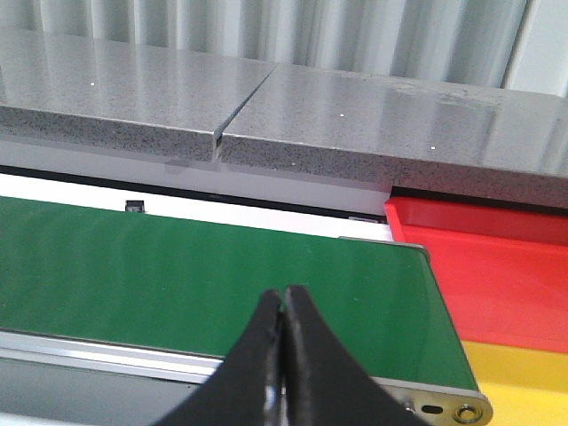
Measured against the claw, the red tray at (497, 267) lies right.
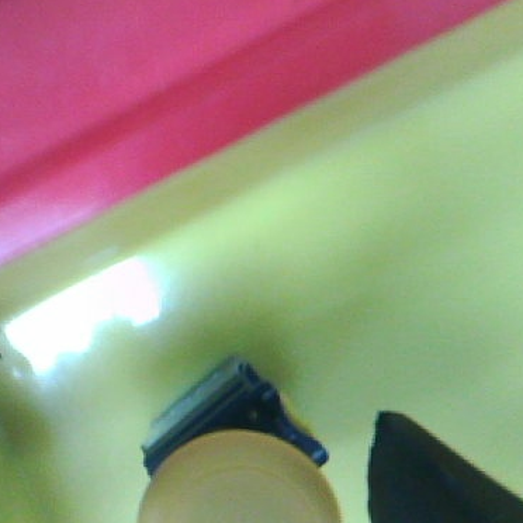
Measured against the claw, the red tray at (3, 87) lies left.
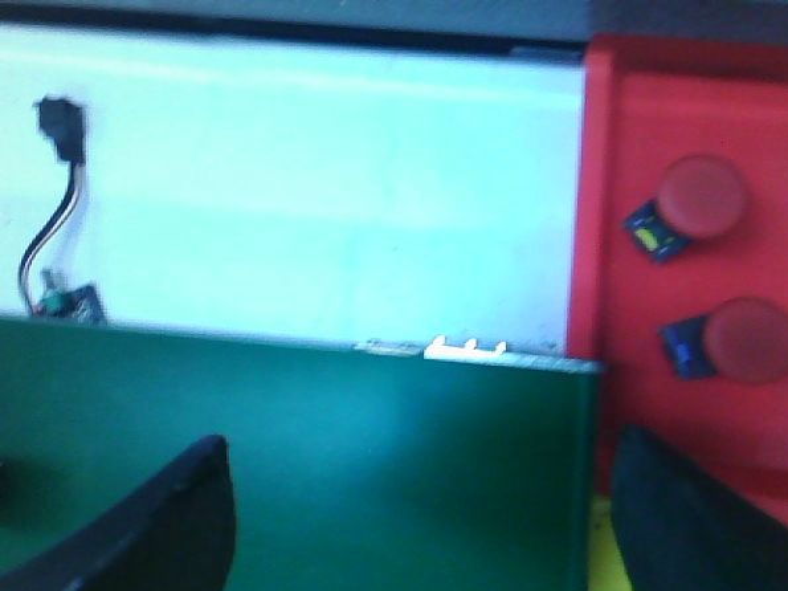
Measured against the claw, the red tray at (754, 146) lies right.
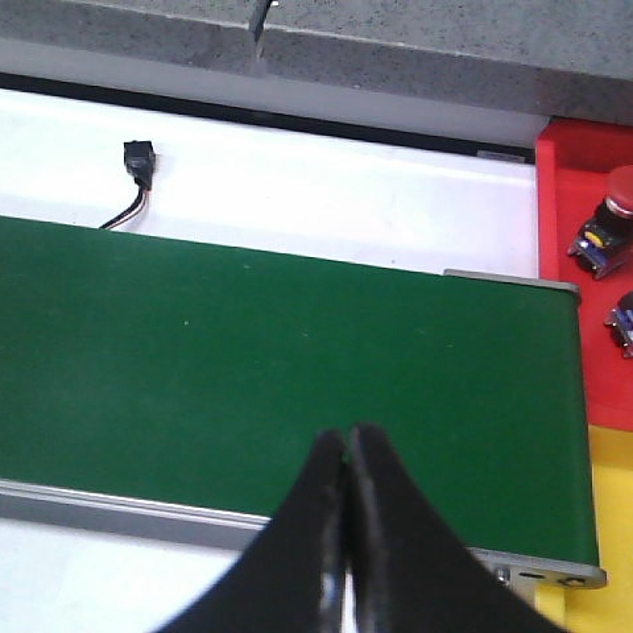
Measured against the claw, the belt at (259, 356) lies left.
